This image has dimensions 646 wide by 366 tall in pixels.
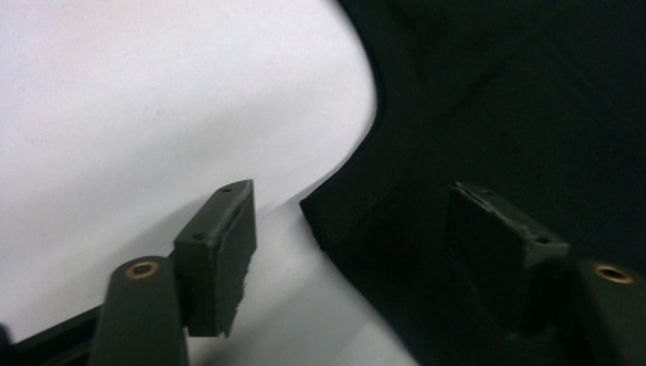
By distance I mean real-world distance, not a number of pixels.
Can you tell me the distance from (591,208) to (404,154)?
0.290ft

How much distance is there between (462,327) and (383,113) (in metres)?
0.085

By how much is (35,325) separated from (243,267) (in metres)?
0.059

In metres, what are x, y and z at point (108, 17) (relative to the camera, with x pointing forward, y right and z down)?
(0.135, -0.088, -0.068)

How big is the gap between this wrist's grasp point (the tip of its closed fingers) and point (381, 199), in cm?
1.4

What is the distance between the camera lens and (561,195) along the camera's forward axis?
142mm

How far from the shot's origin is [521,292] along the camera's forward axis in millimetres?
68

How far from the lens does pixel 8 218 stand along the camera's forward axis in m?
0.097

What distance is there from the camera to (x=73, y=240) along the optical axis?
98 millimetres

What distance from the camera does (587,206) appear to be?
0.143 metres

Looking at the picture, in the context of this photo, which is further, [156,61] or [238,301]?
[156,61]

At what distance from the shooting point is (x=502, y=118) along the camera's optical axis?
0.154m

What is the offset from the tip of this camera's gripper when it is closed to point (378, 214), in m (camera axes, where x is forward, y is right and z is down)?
(0.005, 0.010, 0.004)

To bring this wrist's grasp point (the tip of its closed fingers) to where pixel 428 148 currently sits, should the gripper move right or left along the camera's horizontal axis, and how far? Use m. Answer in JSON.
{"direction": "right", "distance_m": 0.034}

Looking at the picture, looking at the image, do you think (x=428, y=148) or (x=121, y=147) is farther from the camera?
(x=428, y=148)

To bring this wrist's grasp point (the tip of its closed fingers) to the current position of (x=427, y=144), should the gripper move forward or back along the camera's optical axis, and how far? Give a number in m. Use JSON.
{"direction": "forward", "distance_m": 0.023}

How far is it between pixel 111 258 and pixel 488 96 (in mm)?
167

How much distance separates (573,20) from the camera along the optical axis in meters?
0.206

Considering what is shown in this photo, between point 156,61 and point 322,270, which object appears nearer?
point 322,270

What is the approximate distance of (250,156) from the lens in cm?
12.2

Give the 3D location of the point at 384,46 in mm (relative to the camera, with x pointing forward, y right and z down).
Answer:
(156, 29, -65)

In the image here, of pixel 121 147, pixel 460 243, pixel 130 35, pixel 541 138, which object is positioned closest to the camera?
pixel 460 243

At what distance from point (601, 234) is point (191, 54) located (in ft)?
0.613

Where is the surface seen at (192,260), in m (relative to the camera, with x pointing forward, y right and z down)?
(0.064, -0.025, 0.015)

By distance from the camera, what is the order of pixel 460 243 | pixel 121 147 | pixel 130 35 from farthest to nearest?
pixel 130 35 → pixel 121 147 → pixel 460 243

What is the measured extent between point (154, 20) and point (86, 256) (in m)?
0.101

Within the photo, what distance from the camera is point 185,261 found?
64 millimetres
